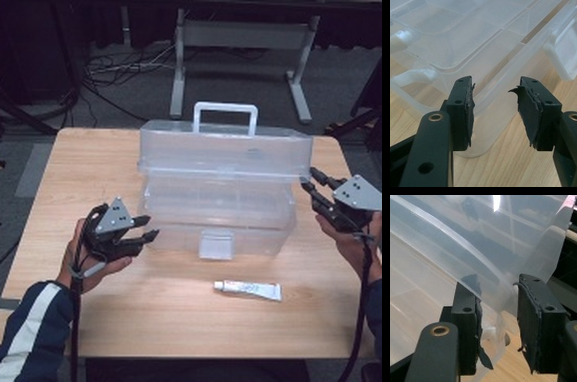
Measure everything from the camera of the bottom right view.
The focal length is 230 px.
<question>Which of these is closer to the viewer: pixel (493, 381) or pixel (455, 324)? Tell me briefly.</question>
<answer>Looks like pixel (455, 324).</answer>
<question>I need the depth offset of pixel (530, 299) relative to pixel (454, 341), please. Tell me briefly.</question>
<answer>About 0.8 inches further away.</answer>
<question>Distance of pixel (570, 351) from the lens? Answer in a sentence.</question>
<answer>Pixel (570, 351) sits about 2.6 inches away.</answer>
